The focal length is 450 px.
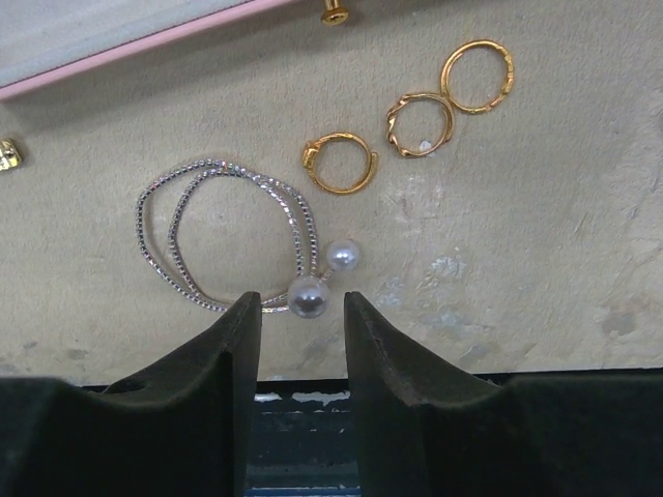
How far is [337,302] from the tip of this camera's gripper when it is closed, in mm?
29

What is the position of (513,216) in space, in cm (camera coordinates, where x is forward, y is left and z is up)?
(16.1, -6.3, 1.1)

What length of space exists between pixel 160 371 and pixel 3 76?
8.6 cm

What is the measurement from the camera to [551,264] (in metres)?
0.169

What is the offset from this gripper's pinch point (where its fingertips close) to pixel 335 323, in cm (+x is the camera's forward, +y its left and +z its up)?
(3.0, -1.1, -1.2)

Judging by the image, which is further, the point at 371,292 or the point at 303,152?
the point at 371,292

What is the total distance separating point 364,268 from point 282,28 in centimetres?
8.5

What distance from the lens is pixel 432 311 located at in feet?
0.583

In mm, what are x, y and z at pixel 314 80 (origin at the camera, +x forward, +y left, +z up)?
(139, 5, 52)

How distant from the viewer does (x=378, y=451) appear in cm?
7.7

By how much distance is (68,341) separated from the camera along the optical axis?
0.181 meters

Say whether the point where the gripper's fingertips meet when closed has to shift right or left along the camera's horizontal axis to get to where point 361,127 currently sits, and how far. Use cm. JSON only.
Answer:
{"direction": "right", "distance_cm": 1.9}

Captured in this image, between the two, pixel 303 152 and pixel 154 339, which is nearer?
pixel 303 152

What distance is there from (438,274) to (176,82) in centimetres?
11.2

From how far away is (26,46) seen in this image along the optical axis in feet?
0.430

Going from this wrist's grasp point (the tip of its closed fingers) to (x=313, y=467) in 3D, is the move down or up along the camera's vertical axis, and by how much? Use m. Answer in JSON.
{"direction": "down", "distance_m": 0.086}

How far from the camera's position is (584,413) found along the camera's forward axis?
1.33 inches

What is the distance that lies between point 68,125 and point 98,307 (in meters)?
0.071

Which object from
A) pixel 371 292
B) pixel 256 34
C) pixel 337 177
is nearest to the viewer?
pixel 256 34

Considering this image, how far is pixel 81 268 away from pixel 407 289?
0.409 feet

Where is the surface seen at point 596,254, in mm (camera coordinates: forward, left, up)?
(168, -96, -2)

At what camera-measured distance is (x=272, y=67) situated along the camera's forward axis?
0.137m

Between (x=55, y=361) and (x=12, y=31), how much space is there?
129 millimetres

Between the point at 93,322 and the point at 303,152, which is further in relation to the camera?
the point at 93,322

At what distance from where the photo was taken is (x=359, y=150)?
0.488ft

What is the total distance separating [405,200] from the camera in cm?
15.7

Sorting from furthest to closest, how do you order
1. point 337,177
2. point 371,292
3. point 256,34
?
point 371,292 > point 337,177 > point 256,34
